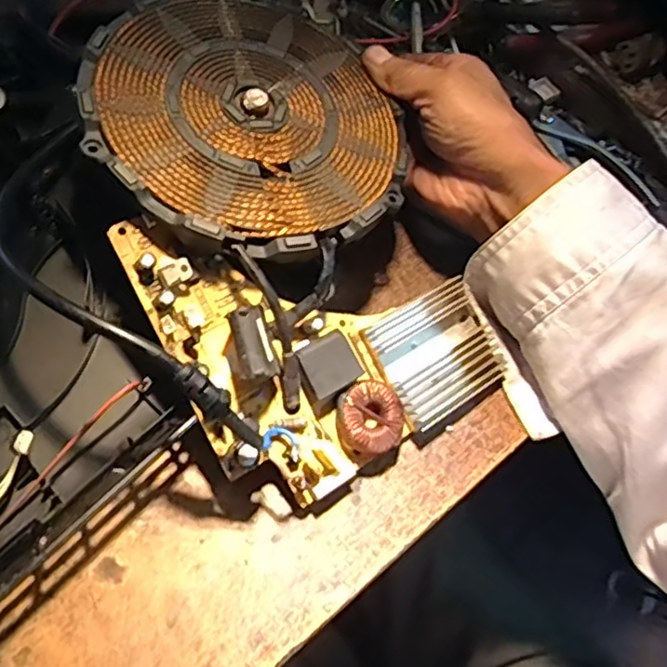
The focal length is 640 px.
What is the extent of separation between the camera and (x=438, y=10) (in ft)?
1.702

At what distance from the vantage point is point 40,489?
0.296 meters

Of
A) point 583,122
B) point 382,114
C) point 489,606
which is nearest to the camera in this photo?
point 382,114

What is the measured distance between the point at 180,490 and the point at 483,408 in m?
0.170

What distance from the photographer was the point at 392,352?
0.348 m

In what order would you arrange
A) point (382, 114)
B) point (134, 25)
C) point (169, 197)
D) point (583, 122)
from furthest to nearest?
point (583, 122) → point (382, 114) → point (134, 25) → point (169, 197)

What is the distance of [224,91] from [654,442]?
11.42 inches

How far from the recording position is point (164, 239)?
30.6cm

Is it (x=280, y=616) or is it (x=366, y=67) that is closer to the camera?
(x=280, y=616)

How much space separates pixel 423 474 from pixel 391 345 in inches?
2.68

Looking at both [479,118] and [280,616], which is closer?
[280,616]

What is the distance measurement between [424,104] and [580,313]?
0.141 metres

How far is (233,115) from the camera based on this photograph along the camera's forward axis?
0.329 m

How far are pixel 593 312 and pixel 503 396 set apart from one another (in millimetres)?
70

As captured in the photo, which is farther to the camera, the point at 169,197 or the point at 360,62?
the point at 360,62

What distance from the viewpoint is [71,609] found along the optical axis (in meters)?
0.286

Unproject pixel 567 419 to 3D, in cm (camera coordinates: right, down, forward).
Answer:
(12.6, 4.4, 36.6)

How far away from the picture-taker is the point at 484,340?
37.7 cm

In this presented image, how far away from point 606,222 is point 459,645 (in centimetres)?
38.6

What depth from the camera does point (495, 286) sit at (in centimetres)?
35.8

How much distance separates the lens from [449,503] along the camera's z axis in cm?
34.3

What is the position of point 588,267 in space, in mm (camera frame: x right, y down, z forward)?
(128, -35, 333)

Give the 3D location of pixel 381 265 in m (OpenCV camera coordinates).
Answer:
(0.030, -0.044, 0.404)
